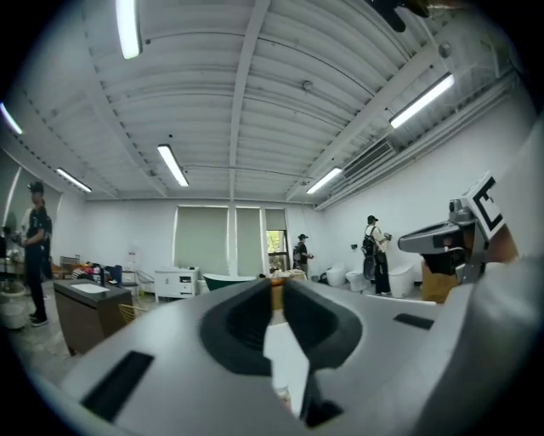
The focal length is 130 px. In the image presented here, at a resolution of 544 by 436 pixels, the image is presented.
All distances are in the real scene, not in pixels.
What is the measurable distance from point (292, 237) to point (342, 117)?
3.249 metres

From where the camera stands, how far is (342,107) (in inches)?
52.72

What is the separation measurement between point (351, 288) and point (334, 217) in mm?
2251

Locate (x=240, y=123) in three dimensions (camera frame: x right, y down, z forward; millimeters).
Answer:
(-492, -1347, 1586)

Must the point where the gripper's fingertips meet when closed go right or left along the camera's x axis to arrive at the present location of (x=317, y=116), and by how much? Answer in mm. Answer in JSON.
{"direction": "right", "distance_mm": 615}

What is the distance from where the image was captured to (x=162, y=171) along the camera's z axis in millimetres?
2197

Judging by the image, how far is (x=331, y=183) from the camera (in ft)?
11.204

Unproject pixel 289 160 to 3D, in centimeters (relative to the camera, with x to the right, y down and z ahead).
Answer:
(31.1, -115.5, 248.5)

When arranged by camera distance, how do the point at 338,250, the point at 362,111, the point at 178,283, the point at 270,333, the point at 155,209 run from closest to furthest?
1. the point at 270,333
2. the point at 362,111
3. the point at 178,283
4. the point at 155,209
5. the point at 338,250

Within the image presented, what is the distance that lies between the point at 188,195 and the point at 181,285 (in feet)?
7.551

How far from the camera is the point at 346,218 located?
141.12 inches

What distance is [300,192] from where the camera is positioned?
386.0 cm

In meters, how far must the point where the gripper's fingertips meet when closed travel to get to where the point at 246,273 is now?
3.668

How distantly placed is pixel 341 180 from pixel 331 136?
1620 millimetres

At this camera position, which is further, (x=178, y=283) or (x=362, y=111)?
(x=178, y=283)

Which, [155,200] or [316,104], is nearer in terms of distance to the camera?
[316,104]

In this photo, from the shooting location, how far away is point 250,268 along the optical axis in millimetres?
3430

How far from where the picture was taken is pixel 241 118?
1509 mm

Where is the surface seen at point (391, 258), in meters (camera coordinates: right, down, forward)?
(2.639, 0.934, 2.220)

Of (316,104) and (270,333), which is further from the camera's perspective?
(316,104)

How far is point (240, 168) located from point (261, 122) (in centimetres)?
98.7

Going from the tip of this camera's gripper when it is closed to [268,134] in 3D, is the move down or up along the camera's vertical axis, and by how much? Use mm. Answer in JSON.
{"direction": "up", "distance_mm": 1362}

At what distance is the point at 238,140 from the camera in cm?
188.8

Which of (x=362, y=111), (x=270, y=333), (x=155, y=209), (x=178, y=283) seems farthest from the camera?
(x=155, y=209)

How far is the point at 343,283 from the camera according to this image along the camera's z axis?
3.057 metres

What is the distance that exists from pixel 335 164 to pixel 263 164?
1598mm

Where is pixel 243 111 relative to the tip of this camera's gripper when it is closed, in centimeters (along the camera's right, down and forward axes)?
(-41.6, -145.1, 129.3)
